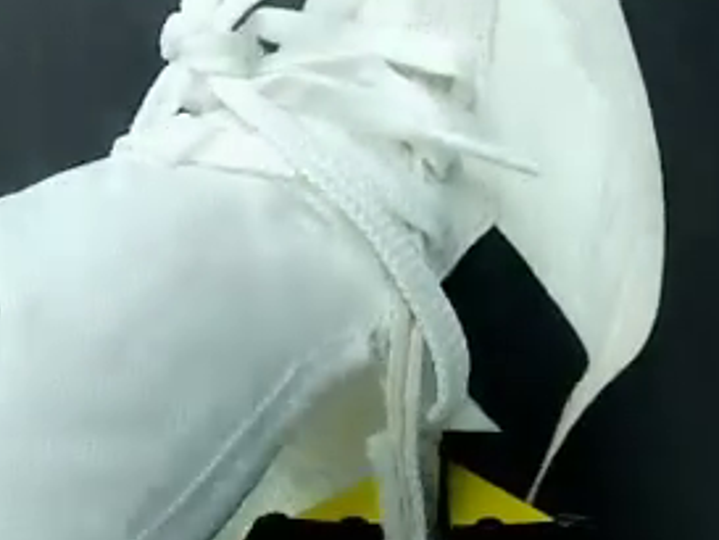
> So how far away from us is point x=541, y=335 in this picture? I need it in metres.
0.197 metres.
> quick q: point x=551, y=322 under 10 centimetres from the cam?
No.
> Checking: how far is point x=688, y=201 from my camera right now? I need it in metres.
0.189 metres.
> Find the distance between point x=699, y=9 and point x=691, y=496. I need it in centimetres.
20.8 centimetres.
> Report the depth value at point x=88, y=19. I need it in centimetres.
24.5 centimetres.
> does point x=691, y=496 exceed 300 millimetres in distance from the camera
No.
